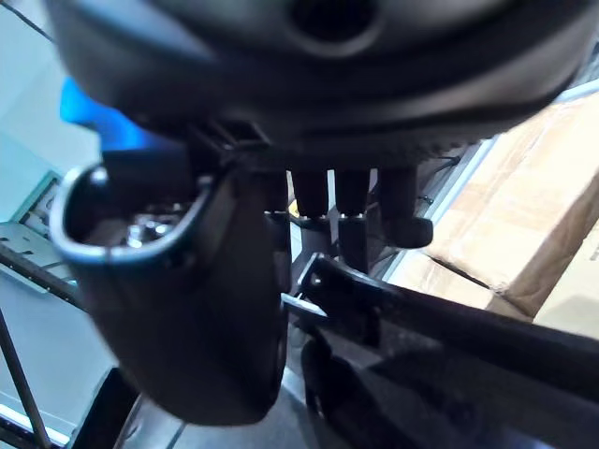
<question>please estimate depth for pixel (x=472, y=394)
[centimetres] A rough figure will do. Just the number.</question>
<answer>6</answer>
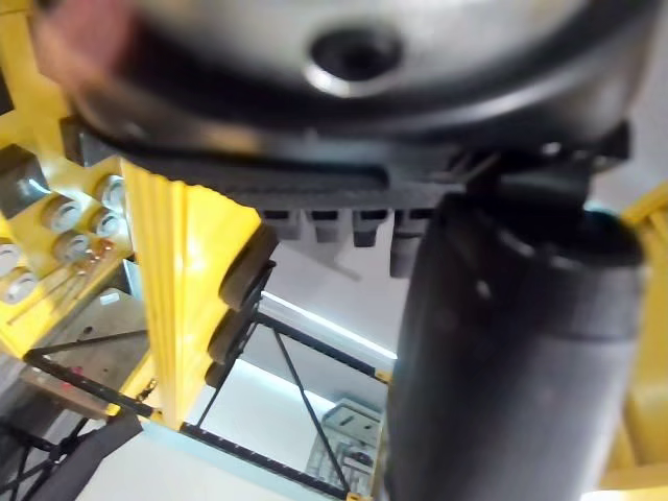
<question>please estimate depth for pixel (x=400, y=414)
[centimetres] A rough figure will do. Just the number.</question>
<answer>7</answer>
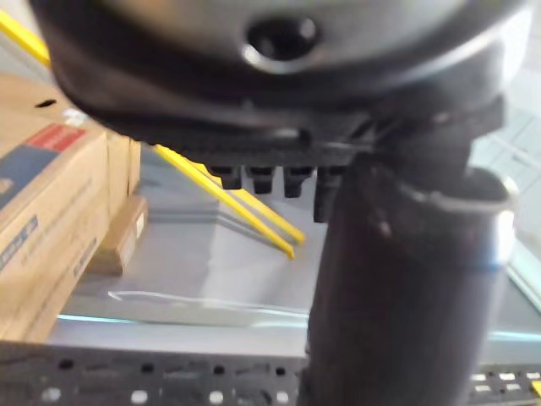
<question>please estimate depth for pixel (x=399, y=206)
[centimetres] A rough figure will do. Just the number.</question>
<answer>5</answer>
